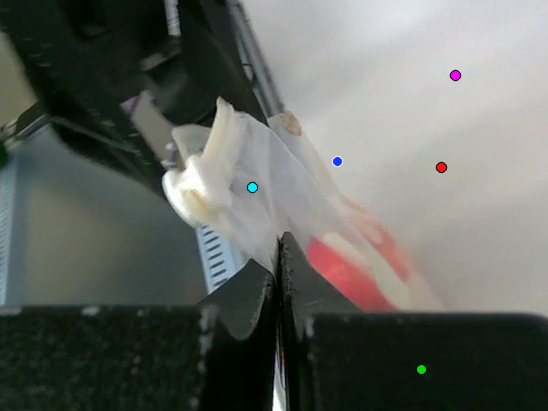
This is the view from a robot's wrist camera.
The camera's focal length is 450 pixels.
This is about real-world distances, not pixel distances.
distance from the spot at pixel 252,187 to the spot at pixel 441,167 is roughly 32.2 centimeters
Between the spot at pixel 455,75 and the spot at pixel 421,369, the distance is 48.0 centimeters.
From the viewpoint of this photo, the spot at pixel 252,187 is 15.1 centimeters away.
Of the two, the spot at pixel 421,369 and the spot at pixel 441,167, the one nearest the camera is the spot at pixel 421,369.
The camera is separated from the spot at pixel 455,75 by 45.2 centimeters.
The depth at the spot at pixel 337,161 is 48.1 centimeters.
